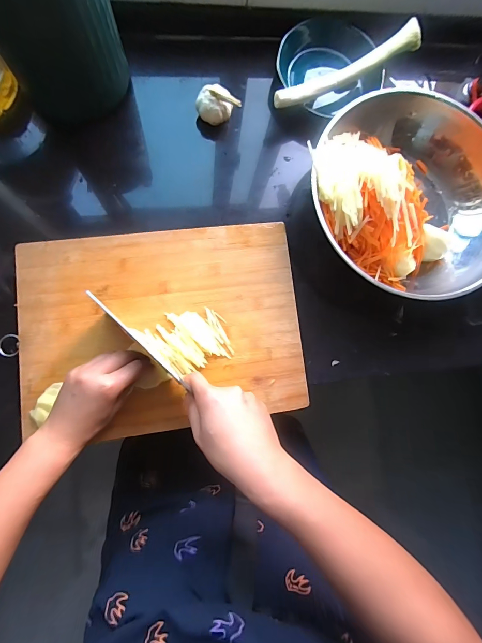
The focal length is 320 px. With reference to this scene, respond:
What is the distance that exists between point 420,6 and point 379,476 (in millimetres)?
1927

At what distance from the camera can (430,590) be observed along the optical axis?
0.876 ft

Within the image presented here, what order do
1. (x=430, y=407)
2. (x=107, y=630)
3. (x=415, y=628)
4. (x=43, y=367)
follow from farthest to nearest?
(x=430, y=407) > (x=43, y=367) > (x=107, y=630) > (x=415, y=628)

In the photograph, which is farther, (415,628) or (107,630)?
(107,630)

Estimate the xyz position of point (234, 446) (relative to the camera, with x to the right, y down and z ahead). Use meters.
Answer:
(-0.006, 0.114, 0.292)

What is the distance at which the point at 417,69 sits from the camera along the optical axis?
57.1cm

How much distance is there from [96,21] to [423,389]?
5.127 feet

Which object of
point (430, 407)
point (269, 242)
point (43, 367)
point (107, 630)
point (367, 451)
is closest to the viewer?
point (107, 630)

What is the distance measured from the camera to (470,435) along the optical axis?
1273 mm

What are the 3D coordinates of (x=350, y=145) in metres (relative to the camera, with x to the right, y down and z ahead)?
(0.162, -0.260, 0.472)

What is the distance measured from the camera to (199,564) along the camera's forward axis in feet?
1.12

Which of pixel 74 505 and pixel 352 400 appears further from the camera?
pixel 352 400

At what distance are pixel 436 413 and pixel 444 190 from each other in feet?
3.89

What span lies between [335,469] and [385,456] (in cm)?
35.2

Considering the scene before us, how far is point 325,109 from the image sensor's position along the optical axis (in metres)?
0.54

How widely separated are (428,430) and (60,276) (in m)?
1.62

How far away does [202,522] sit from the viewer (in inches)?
16.09

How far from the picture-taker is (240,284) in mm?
457

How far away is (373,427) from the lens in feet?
5.84

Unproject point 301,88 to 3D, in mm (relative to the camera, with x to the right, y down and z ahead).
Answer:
(90, -347, 475)

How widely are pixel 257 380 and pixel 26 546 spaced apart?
1618 millimetres

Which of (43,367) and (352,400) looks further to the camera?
(352,400)

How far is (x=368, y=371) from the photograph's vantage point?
500mm
